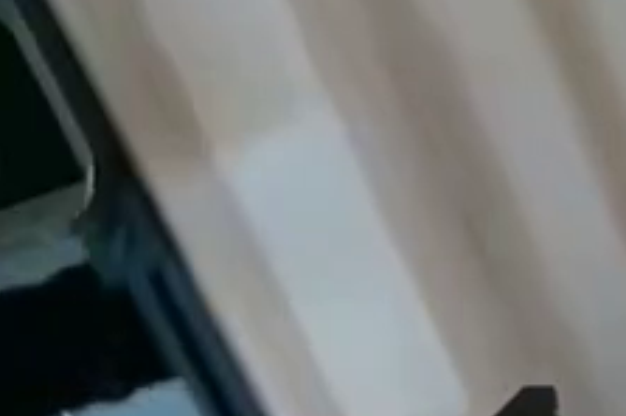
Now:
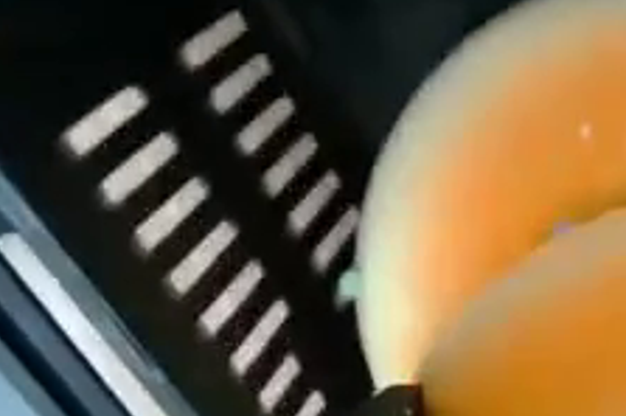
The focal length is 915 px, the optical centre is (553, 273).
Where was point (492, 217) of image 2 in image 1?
out of view
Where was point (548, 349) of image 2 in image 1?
out of view
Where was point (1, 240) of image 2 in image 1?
out of view
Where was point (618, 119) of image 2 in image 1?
out of view
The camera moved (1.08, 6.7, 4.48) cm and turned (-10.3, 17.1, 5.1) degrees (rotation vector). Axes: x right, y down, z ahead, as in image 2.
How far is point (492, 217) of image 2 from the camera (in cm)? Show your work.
Match in image 1: out of view, so can't triangulate
Depth by eye ≈ 11.1 cm
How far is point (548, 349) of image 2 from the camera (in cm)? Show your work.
Match in image 1: out of view, so can't triangulate
Depth by eye ≈ 9.3 cm
